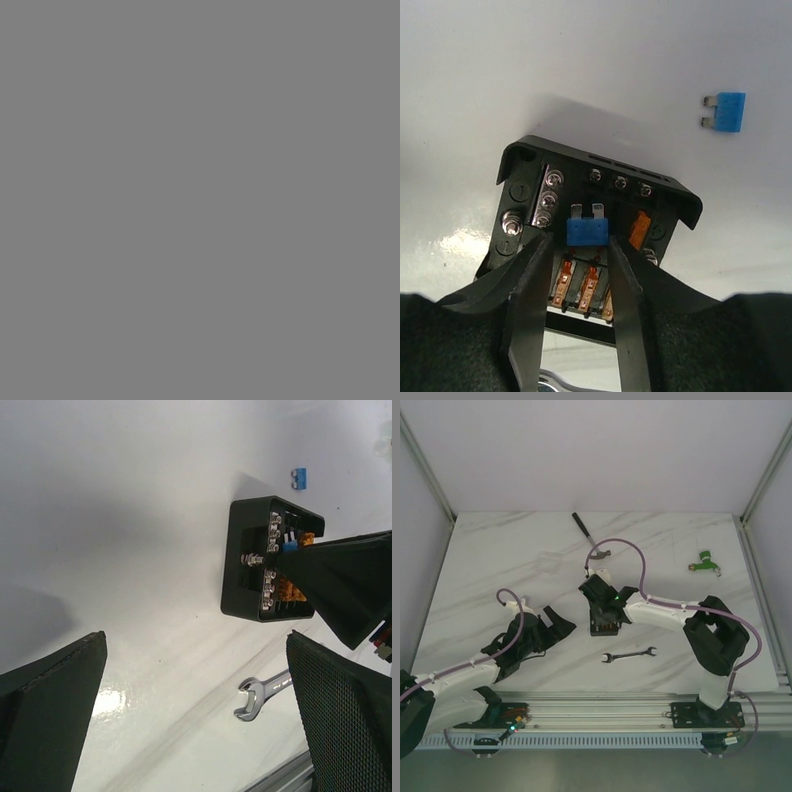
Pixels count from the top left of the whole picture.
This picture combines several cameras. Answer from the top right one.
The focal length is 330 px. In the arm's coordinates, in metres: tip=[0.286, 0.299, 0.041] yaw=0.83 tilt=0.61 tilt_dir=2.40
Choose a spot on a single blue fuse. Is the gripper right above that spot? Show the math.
Single blue fuse: pixel (587, 232)
Going straight down, the gripper lands at: (573, 240)
Offset right in the picture: about 0.006 m
Offset up in the picture: about 0.004 m
Picture right, in the arm's axes = (cos(yaw), sin(yaw)) = (cos(0.83), sin(0.83)) = (0.675, 0.738)
Picture up, in the arm's axes = (-sin(yaw), cos(yaw)) = (-0.738, 0.675)
Move = offset right * picture right + offset up * picture up = 0.006 * (0.675, 0.738) + 0.004 * (-0.738, 0.675) = (0.001, 0.007) m
Target = tip + move = (0.286, 0.299) + (0.001, 0.007) = (0.287, 0.306) m
Length of the move = sqrt(0.001^2 + 0.007^2) = 0.007 m
Lined up (within 0.02 m)? 0.007 < 0.02, so yes
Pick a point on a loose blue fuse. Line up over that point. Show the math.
Loose blue fuse: pixel (728, 111)
Going straight down, the gripper lands at: (573, 240)
Offset right in the picture: about 0.075 m
Offset up in the picture: about 0.057 m
Picture right, in the arm's axes = (cos(yaw), sin(yaw)) = (cos(0.83), sin(0.83)) = (0.675, 0.738)
Picture up, in the arm's axes = (-sin(yaw), cos(yaw)) = (-0.738, 0.675)
Move = offset right * picture right + offset up * picture up = 0.075 * (0.675, 0.738) + 0.057 * (-0.738, 0.675) = (0.009, 0.094) m
Target = tip + move = (0.286, 0.299) + (0.009, 0.094) = (0.295, 0.393) m
Length of the move = sqrt(0.009^2 + 0.094^2) = 0.094 m
Already lined up (within 0.02 m)? 0.094 >= 0.02, so no
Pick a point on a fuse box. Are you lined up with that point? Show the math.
Fuse box: pixel (527, 176)
Going straight down, the gripper lands at: (573, 240)
Offset right in the picture: about -0.021 m
Offset up in the picture: about 0.029 m
Picture right, in the arm's axes = (cos(yaw), sin(yaw)) = (cos(0.83), sin(0.83)) = (0.675, 0.738)
Picture up, in the arm's axes = (-sin(yaw), cos(yaw)) = (-0.738, 0.675)
Move = offset right * picture right + offset up * picture up = -0.021 * (0.675, 0.738) + 0.029 * (-0.738, 0.675) = (-0.036, 0.004) m
Target = tip + move = (0.286, 0.299) + (-0.036, 0.004) = (0.250, 0.303) m
Length of the move = sqrt((-0.036)^2 + 0.004^2) = 0.036 m
Lined up (within 0.02 m)? 0.036 >= 0.02, so no
